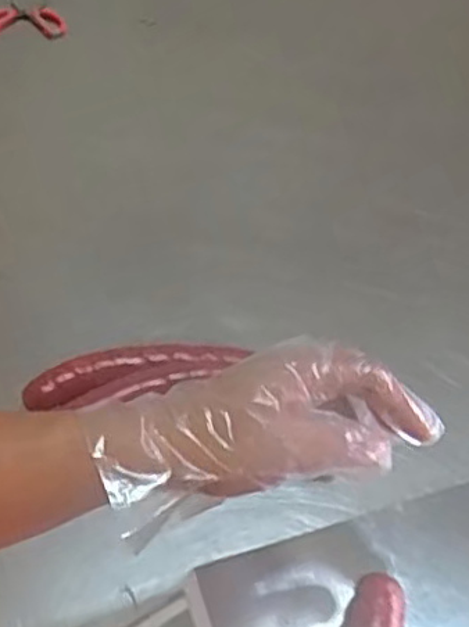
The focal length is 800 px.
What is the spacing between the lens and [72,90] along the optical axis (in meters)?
1.144

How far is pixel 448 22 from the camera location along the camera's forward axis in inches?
53.52

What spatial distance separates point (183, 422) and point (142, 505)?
27.1cm

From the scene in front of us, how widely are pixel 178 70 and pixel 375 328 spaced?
0.543 m

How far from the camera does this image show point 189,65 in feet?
3.823

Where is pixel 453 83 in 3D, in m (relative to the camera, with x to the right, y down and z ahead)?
(0.357, -0.375, 1.291)

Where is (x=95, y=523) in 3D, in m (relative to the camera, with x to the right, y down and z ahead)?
(-0.117, 0.176, 0.682)

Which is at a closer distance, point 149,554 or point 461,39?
point 149,554

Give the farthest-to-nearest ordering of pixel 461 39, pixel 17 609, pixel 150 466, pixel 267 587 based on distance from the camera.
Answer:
pixel 461 39 > pixel 17 609 > pixel 267 587 > pixel 150 466

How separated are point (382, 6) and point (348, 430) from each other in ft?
3.751

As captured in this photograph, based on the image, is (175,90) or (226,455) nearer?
(226,455)

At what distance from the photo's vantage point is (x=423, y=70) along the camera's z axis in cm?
130.4

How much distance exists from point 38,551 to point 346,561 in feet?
0.825

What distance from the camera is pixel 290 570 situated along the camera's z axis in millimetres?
584

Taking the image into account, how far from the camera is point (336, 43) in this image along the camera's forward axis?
1230mm

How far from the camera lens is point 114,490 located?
429mm

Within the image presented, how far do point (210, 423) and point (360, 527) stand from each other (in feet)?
0.714

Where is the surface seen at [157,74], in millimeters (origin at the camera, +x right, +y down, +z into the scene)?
(-115, -357, 1161)

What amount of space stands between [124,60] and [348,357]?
80.4 centimetres

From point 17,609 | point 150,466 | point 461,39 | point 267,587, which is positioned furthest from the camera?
point 461,39

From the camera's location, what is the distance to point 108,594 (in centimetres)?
67.8

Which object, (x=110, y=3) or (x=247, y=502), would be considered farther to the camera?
(x=110, y=3)

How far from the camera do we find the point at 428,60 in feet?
4.337
